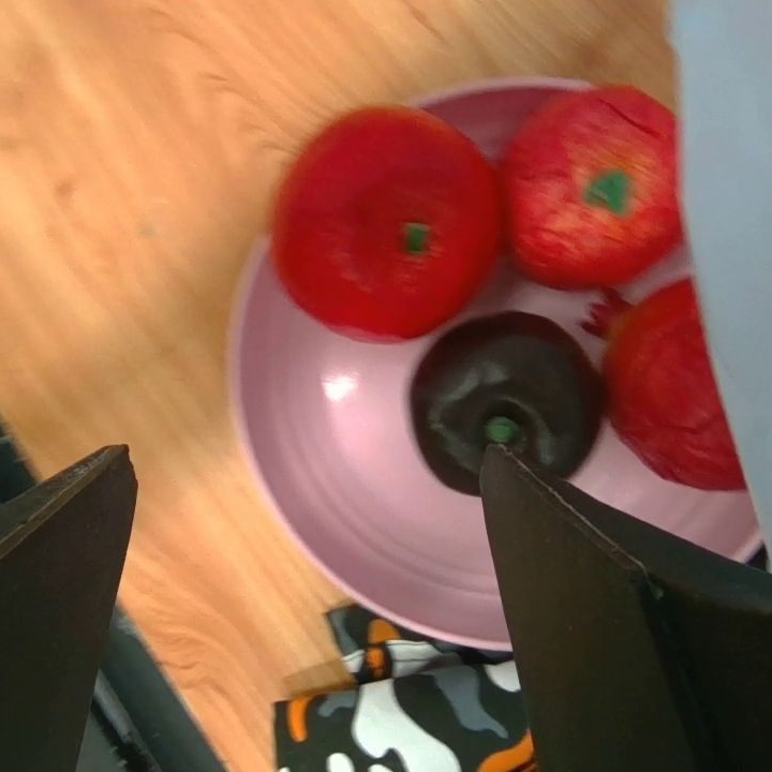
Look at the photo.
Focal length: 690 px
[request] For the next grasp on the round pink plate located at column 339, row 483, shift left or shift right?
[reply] right
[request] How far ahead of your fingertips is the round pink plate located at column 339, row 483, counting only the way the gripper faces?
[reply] 6.3 cm
